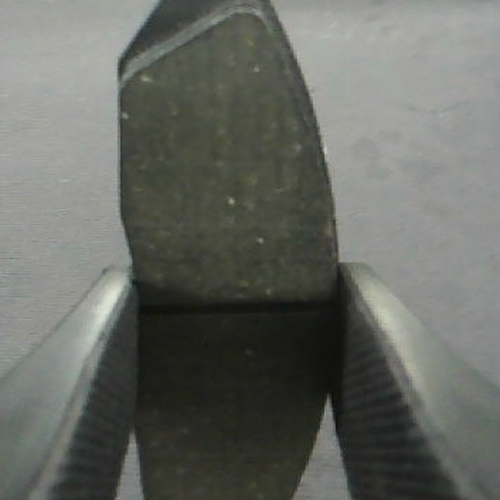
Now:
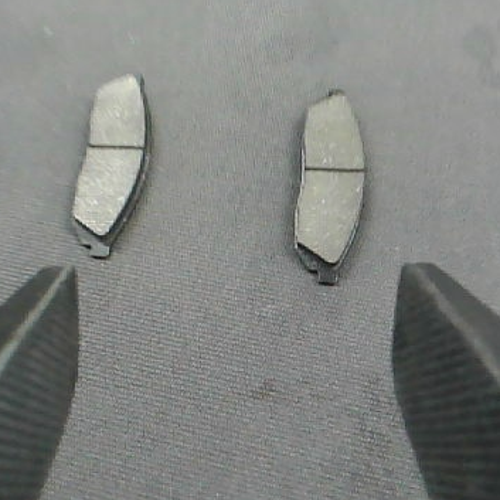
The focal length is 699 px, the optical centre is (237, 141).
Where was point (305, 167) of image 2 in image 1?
hidden
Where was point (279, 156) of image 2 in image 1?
hidden
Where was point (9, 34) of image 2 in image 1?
out of view
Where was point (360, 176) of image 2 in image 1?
hidden
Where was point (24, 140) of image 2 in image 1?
out of view
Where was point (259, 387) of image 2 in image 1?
hidden
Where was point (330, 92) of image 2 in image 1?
hidden
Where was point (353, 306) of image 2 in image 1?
hidden
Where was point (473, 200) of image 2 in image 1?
[374, 265]
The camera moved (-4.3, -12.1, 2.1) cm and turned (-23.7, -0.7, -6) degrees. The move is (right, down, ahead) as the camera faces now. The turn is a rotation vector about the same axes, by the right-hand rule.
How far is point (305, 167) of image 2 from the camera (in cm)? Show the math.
Match in image 1: hidden, so can't triangulate
Estimated depth ≈ 38.3 cm
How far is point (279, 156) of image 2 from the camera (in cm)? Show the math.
Match in image 1: hidden, so can't triangulate
Estimated depth ≈ 40.3 cm
